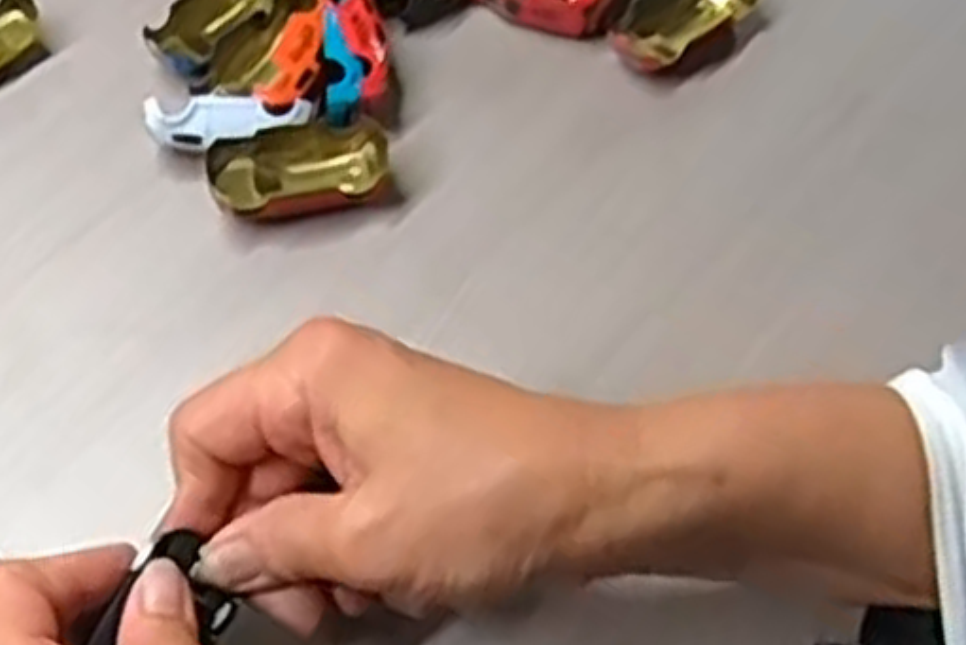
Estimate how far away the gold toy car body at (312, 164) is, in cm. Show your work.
Edge pixels: (208, 187), (389, 155)
Physical size ~ 6.7 cm
Apparent size = sqrt((389 - 208)**2 + (187 - 155)**2) = 184 px
Focal length ~ 1310 px
Depth = focal length * physical size / apparent size = 1310 * 6.7 / 184 = 47.7 cm
